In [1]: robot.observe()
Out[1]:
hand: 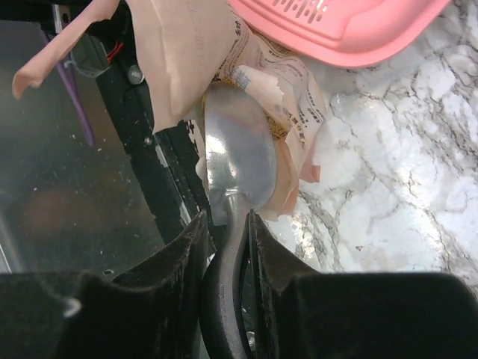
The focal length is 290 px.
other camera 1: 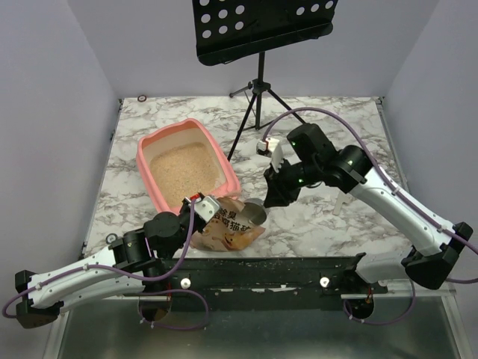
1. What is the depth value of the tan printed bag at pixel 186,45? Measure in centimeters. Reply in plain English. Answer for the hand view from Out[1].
Looks like 15.2 centimeters.
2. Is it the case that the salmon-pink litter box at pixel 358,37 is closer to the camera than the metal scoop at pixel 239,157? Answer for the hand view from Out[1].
no
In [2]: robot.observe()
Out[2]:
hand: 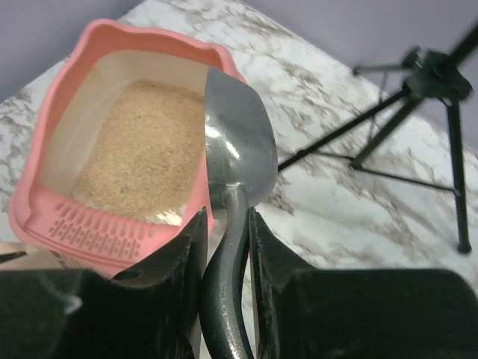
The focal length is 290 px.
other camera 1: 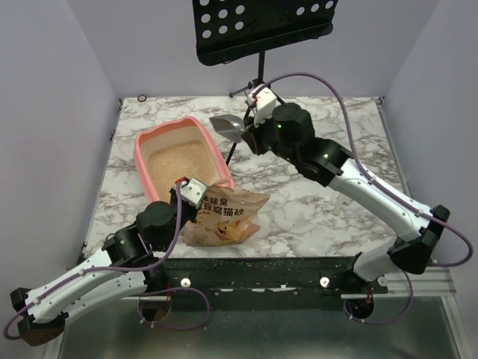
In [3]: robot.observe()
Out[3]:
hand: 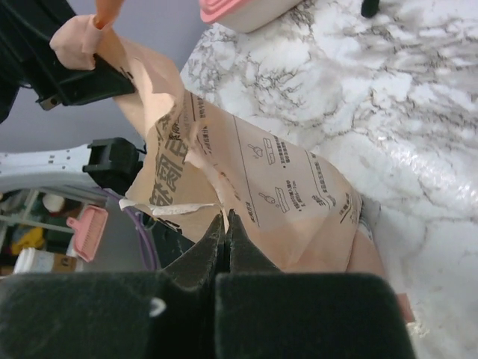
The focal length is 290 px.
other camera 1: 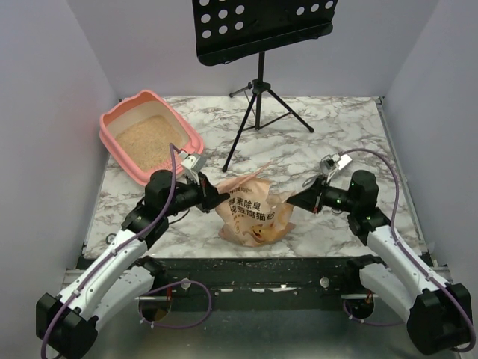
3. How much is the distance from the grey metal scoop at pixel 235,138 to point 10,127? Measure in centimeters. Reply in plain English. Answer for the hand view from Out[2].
roughly 56.4 centimeters
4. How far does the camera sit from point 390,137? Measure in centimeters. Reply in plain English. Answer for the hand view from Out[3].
Close to 28.0 centimeters.
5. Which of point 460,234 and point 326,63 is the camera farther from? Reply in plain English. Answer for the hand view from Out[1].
Farther: point 460,234
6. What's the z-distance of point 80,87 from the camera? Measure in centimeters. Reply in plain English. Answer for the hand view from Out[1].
I'd say 48.6 centimeters.
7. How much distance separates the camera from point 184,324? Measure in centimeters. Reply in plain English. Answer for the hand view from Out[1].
Roughly 8.4 centimeters.
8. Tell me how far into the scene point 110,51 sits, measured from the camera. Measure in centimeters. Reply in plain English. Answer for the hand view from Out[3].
It's about 21.5 centimeters away.
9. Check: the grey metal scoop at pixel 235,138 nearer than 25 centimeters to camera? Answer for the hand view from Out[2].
yes
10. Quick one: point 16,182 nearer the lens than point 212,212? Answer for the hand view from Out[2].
no
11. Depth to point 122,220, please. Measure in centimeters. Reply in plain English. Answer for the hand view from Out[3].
Somewhere near 71.3 centimeters.
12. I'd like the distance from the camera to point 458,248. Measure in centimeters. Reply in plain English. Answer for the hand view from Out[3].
Roughly 21.5 centimeters from the viewpoint.
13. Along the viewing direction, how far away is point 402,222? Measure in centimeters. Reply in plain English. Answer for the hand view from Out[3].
Point 402,222 sits about 24.9 centimeters away.
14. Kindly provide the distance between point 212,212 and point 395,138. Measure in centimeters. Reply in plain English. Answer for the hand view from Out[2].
My estimate is 51.9 centimeters.
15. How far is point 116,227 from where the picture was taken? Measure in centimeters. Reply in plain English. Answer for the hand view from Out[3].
72.9 centimeters from the camera.
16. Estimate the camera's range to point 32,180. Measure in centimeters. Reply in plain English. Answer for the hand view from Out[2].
38.4 centimeters, roughly.
